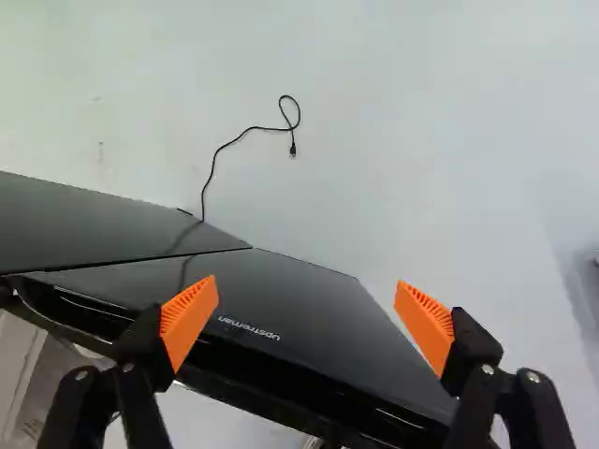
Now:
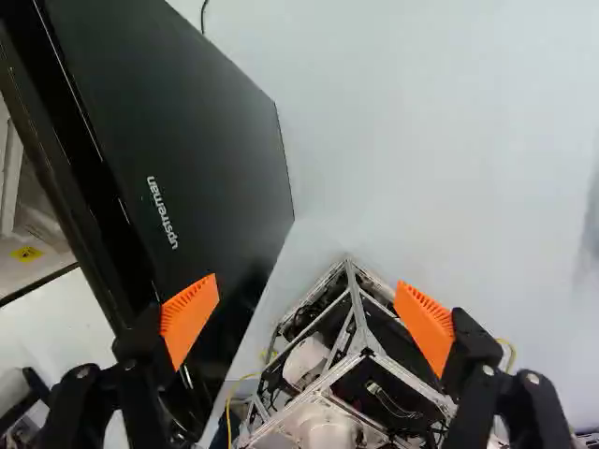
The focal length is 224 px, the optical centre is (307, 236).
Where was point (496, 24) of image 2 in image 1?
[426, 175]
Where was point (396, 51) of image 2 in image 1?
[353, 203]
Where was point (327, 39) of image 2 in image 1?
[298, 201]
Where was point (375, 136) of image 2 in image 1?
[350, 265]
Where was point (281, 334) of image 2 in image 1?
out of view
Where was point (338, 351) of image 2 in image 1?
out of view
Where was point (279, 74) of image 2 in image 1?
[263, 227]
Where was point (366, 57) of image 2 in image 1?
[331, 209]
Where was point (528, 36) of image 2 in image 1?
[455, 178]
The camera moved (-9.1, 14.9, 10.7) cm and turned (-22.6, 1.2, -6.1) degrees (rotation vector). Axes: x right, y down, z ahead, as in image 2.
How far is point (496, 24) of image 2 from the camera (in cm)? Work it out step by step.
In image 1: (426, 175)
Lens distortion: too large to triangulate
Depth ~ 72.6 cm
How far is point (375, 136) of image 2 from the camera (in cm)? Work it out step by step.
In image 1: (350, 265)
Lens distortion: small
Corrected for the turn = (350, 265) rotated by (22.6, -1.2, 6.1) degrees = (347, 180)
Disparity in y = 180 - 136 = 44 px
Pixels from centre = 180 - 236 = -56 px
Depth = (focal length * move down - pixels from centre * move ahead) / disparity = (224 * 14.9 - (-56) * 10.7) / 44 = (3337.6 - (-599.2)) / 44 = 3936.8 / 44 = 89.5 cm
